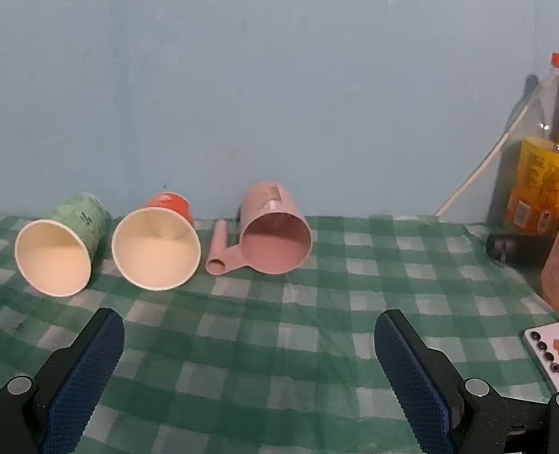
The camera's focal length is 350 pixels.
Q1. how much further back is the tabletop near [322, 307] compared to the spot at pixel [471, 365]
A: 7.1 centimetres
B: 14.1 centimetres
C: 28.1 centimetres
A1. A

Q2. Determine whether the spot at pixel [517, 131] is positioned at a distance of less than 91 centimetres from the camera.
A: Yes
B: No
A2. A

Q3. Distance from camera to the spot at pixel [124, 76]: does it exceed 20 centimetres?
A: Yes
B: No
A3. A

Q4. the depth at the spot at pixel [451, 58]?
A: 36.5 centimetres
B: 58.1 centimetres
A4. A

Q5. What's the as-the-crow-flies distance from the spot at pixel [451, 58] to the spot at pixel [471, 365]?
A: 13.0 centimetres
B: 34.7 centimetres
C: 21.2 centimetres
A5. B

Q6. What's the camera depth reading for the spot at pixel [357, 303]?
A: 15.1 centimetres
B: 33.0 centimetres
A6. B

